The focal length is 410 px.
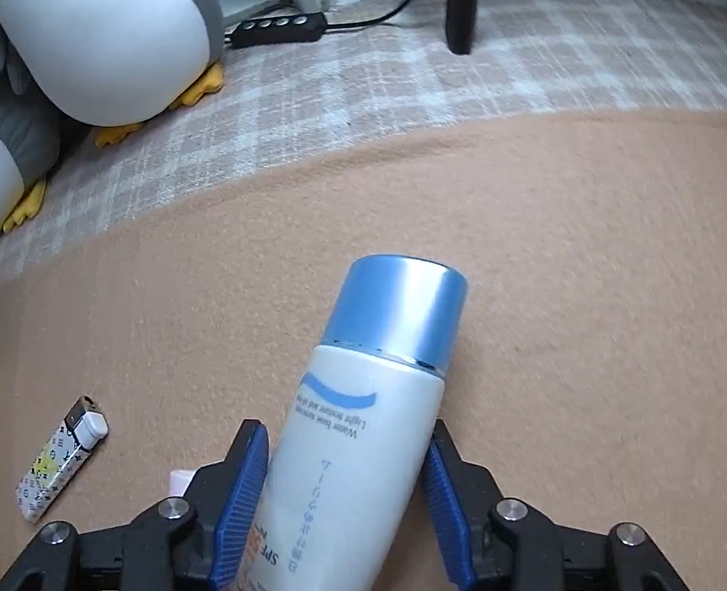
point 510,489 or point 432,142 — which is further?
point 432,142

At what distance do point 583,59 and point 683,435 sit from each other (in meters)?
0.19

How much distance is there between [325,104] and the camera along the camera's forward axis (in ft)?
0.64

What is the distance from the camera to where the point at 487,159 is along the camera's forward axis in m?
0.16

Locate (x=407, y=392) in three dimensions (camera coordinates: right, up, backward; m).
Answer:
(0.010, -0.022, -0.093)

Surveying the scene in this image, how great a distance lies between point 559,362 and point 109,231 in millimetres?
224

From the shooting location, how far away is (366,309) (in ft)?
0.33

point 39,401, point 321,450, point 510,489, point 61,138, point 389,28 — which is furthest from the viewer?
point 61,138

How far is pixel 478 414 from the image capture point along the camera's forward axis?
0.12 m

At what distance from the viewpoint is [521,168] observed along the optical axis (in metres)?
0.15

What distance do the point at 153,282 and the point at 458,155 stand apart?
147 mm

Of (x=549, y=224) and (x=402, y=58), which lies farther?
(x=402, y=58)

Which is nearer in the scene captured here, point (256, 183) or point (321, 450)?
point (321, 450)

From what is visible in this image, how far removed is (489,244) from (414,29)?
6.03 inches

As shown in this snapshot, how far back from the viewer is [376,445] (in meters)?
0.09

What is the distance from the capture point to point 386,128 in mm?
177

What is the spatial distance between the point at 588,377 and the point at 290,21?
0.856 ft

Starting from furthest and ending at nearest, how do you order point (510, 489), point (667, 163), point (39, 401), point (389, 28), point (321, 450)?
1. point (389, 28)
2. point (39, 401)
3. point (667, 163)
4. point (510, 489)
5. point (321, 450)

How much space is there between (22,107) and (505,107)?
0.32m

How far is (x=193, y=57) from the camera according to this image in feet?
0.66

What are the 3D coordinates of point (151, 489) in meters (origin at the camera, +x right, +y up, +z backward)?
(-0.084, -0.077, -0.136)

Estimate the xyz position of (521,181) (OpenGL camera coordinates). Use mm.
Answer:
(62, 45, -151)

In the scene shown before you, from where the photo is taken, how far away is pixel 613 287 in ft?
0.42
